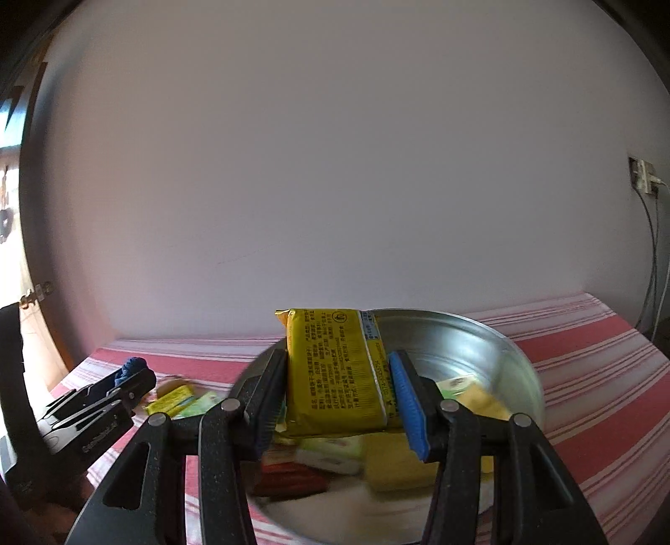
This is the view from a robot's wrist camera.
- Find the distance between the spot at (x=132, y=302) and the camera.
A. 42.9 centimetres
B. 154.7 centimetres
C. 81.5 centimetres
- A
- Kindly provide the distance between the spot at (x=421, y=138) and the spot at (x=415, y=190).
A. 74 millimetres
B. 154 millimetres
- A
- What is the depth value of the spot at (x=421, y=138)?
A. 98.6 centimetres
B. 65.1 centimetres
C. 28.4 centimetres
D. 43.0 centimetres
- C
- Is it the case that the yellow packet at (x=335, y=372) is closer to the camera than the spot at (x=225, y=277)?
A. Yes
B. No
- A
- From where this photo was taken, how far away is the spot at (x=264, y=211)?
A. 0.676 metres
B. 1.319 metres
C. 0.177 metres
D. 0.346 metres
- D
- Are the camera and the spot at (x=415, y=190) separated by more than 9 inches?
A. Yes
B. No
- A
